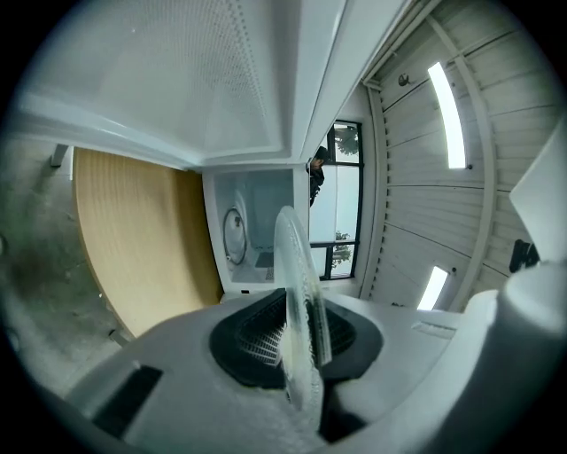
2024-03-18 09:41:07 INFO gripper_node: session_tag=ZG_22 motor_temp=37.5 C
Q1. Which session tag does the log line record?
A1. The log line records the session tag ZG_22.

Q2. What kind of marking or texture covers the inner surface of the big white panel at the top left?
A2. Rows of small dots

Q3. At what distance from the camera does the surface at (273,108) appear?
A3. 10.1 centimeters

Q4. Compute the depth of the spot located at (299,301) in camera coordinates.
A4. 9.2 centimeters

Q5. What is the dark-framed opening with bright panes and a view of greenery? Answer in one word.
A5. Window

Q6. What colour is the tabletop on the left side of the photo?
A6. The tabletop is a light wooden brown.

